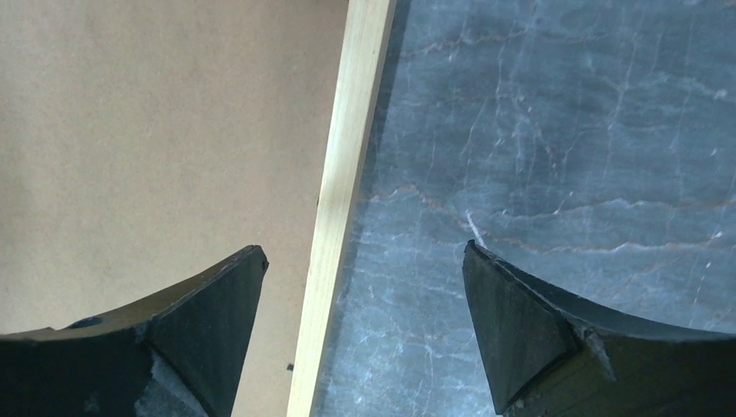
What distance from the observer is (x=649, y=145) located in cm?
14.8

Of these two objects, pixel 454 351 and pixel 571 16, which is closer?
pixel 571 16

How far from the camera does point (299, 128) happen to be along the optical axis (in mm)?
176

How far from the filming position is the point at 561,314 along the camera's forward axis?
0.078 m

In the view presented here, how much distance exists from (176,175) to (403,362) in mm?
168

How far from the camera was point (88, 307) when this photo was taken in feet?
0.871

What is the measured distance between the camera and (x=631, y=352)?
5.5 cm

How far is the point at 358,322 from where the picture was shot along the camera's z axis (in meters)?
0.221

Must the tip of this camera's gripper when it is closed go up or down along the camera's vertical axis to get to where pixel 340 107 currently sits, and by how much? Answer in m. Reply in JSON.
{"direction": "up", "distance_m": 0.062}

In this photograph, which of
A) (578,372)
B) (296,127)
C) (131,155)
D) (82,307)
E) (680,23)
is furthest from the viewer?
(82,307)

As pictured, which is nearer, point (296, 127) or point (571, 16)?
point (571, 16)

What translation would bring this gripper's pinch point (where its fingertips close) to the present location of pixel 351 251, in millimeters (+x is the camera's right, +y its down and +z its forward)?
(-6, 6, 53)

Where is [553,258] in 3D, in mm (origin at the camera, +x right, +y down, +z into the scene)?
(88, 23, 177)

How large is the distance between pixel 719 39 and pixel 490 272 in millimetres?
116

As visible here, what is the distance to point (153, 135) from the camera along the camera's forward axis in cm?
19.5

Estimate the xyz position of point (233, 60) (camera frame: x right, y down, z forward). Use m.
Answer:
(-0.060, -0.068, 0.170)

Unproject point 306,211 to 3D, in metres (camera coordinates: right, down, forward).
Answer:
(-0.030, 0.001, 0.193)

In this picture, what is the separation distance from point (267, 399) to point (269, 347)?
4.9 cm

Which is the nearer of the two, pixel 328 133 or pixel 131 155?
pixel 328 133

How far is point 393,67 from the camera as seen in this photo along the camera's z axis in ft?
0.525

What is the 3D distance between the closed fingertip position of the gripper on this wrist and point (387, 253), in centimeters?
5.0

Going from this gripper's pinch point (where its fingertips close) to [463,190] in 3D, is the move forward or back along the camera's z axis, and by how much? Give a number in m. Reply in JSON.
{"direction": "forward", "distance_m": 0.025}

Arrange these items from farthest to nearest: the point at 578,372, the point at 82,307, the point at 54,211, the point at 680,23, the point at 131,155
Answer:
the point at 82,307 > the point at 54,211 > the point at 131,155 > the point at 680,23 > the point at 578,372

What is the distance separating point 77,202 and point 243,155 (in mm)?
124

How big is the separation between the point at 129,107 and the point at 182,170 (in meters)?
0.041

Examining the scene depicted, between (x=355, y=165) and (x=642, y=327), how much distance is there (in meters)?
0.128

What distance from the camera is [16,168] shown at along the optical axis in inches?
9.01
